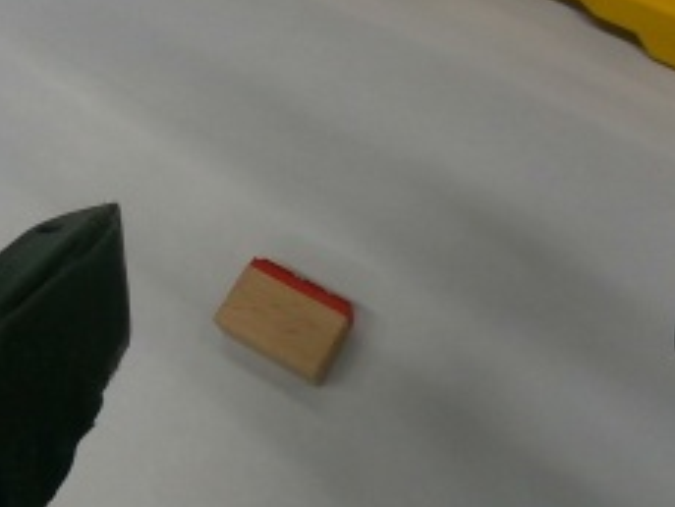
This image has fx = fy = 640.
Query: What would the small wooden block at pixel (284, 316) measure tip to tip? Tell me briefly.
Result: around 3.6 cm
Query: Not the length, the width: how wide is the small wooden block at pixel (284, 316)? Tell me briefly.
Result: Approximately 2.4 cm.
